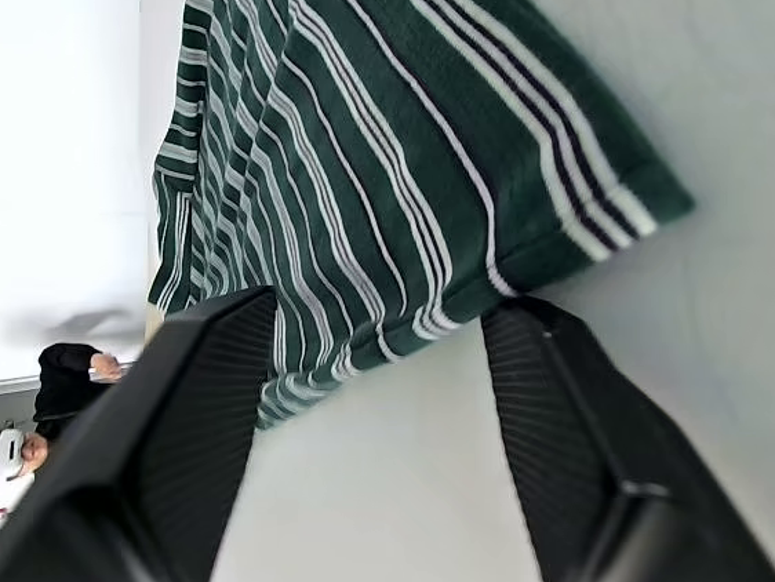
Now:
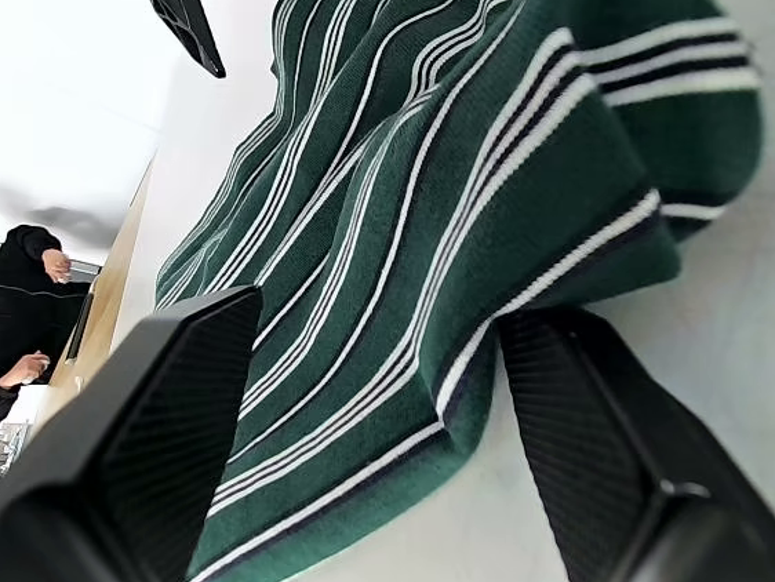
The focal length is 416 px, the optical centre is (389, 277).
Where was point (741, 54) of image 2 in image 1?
moved
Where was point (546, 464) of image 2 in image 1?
on the gripper
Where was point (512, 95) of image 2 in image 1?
moved
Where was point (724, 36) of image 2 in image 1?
moved
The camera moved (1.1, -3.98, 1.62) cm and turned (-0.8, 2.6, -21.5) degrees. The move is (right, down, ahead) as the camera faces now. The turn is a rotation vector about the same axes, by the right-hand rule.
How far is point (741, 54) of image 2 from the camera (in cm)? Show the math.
In image 1: it moved, so can't triangulate
Depth ≈ 6.4 cm
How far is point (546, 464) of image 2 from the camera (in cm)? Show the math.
In image 1: it moves with the camera, so can't triangulate
Depth ≈ 7.2 cm
